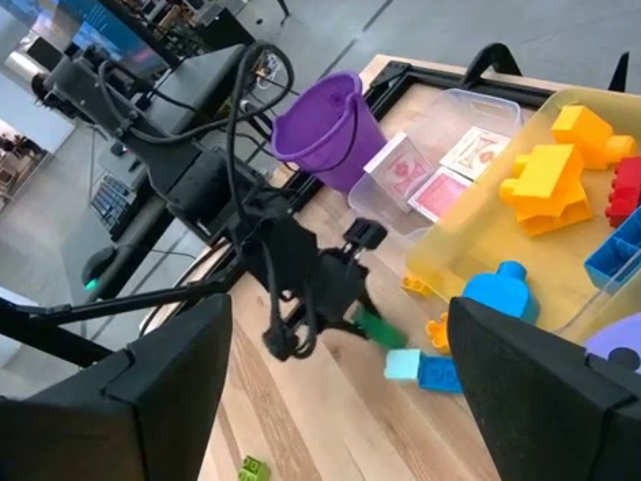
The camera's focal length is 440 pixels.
In terms of the image's left and right, which way does the yellow block seen at (534, 192) go to reach the red block seen at (633, 176)? -> right
If the gripper heads right from where it is now, is it moving away from the orange block seen at (579, 128)? -> no
